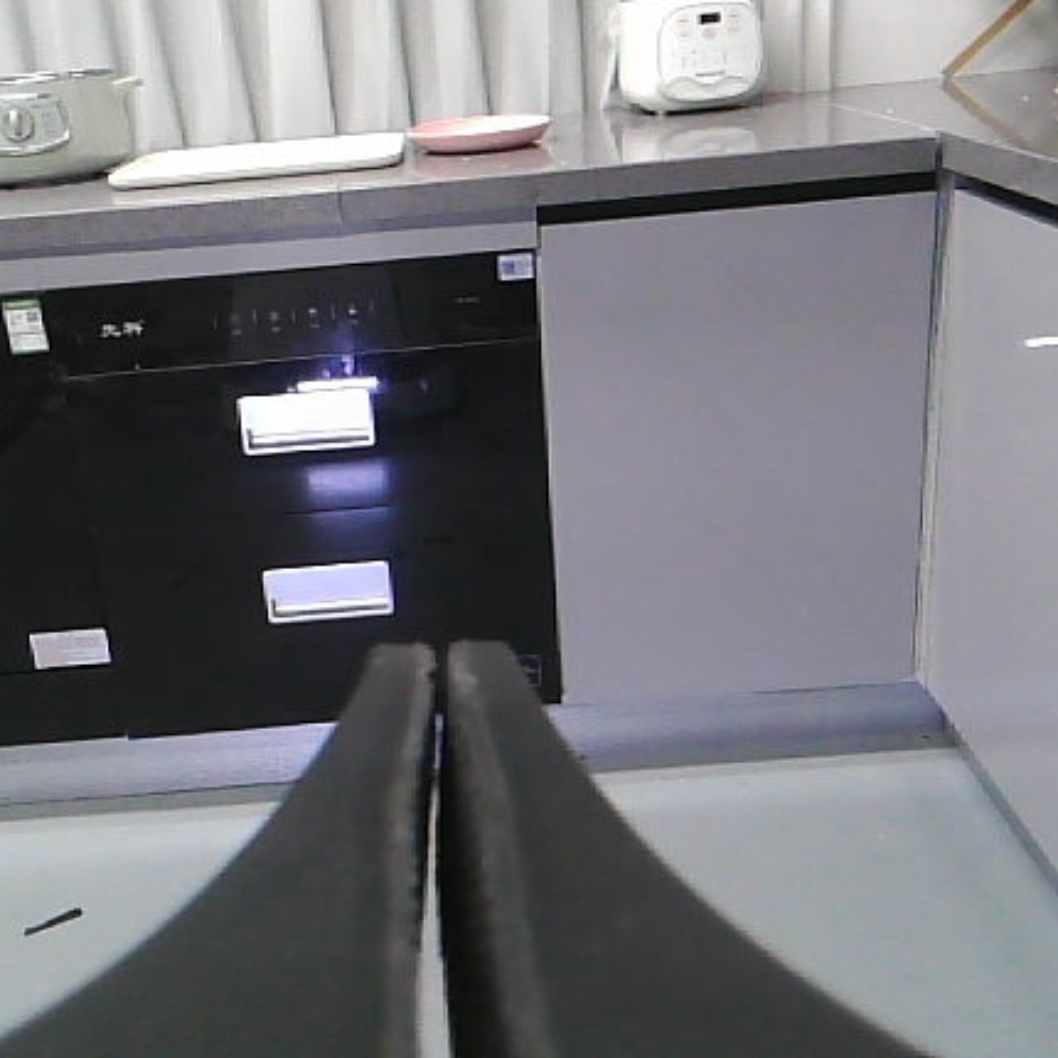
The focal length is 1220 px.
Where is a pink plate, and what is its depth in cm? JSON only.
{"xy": [478, 134], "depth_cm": 157.5}
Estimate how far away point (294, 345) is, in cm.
148.1
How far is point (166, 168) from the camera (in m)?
1.619
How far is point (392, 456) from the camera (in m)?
1.534
